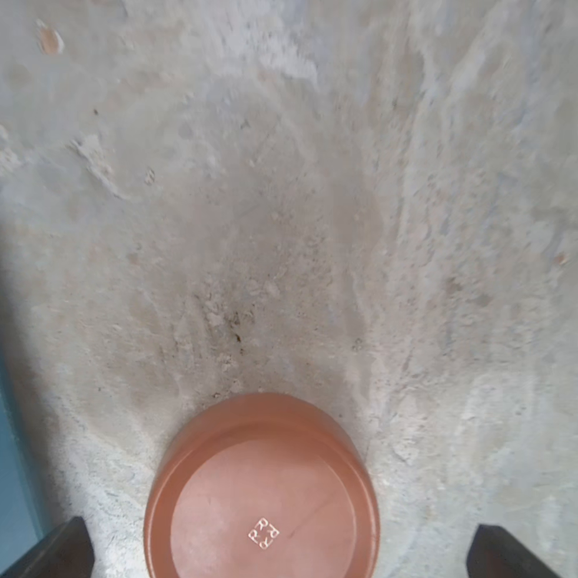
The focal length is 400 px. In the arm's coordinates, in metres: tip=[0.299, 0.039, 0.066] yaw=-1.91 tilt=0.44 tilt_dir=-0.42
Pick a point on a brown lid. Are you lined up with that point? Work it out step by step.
Brown lid: pixel (263, 530)
Where the gripper would land: (275, 469)
Gap right in the picture ≈ -0.003 m
Gap up in the picture ≈ -0.020 m
Picture right, in the arm's axes = (cos(yaw), sin(yaw)) = (cos(-1.91), sin(-1.91)) = (-0.333, -0.943)
Picture up, in the arm's axes = (-sin(yaw), cos(yaw)) = (0.943, -0.333)
Move = gap right * picture right + gap up * picture up = -0.003 * (-0.333, -0.943) + (-0.020) * (0.943, -0.333) = (-0.018, 0.009) m
Goal = tip + move = (0.299, 0.039) + (-0.018, 0.009) = (0.281, 0.048) m
Distance to move = sqrt((-0.018)^2 + 0.009^2) = 0.02012 m
Lined up (within 0.02 m)? 0.02012 >= 0.02, so no
